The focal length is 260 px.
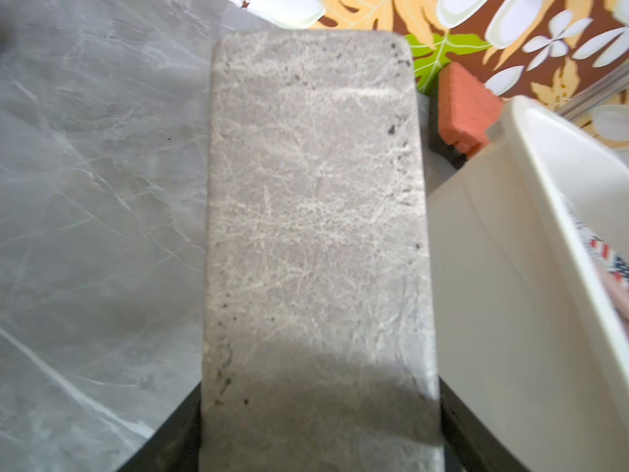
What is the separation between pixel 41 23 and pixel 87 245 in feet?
0.653

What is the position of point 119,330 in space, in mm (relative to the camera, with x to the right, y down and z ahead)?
(-131, 60, 183)

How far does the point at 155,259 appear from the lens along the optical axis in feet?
0.678

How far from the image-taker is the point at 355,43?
0.267 feet

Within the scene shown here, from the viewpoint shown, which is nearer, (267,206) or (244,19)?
(267,206)

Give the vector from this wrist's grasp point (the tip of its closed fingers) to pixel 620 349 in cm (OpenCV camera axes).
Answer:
(13.2, -0.3, 1.7)

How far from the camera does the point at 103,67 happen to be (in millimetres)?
244

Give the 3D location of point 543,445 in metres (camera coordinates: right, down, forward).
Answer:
(0.131, 0.112, 0.148)

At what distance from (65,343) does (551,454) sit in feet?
0.959

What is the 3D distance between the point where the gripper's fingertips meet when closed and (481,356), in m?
0.157

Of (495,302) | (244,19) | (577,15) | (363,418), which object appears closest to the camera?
(363,418)

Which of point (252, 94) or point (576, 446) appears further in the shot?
point (576, 446)

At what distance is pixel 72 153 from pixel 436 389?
27.7 cm

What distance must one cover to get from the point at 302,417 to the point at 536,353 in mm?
165

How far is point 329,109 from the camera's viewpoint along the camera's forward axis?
0.079 metres

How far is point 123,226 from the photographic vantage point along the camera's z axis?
0.206m

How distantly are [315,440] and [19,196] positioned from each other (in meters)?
0.245

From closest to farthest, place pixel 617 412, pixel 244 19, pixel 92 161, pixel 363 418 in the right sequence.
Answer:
pixel 363 418, pixel 617 412, pixel 92 161, pixel 244 19

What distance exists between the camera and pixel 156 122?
24.7cm

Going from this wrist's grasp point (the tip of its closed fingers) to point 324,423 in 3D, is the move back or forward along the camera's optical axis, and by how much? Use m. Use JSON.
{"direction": "back", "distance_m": 0.029}

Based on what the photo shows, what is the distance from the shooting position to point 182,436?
5.8 centimetres

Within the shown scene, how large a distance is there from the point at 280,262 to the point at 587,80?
82.6 centimetres

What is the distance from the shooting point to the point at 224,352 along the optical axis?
6.8cm

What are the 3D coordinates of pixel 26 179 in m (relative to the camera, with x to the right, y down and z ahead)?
(-0.201, -0.037, 0.190)

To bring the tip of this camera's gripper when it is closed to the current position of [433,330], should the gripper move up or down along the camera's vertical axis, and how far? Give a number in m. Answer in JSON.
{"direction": "up", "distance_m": 0.025}

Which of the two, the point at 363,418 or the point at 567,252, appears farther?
the point at 567,252

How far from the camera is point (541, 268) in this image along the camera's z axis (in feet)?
0.497
